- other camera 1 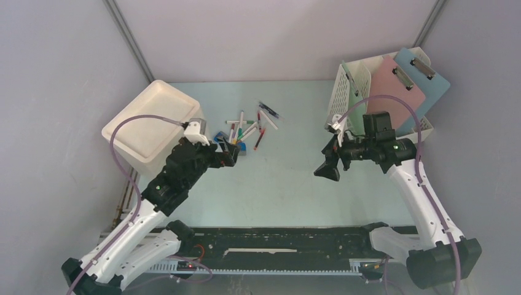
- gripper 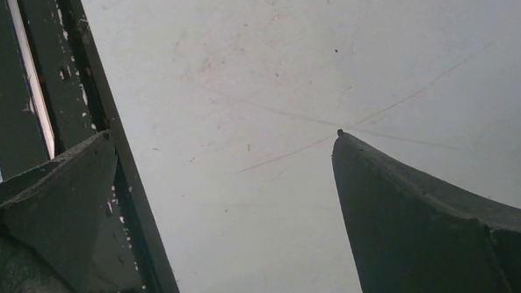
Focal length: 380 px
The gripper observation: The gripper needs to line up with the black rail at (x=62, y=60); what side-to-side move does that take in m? left: 0.180
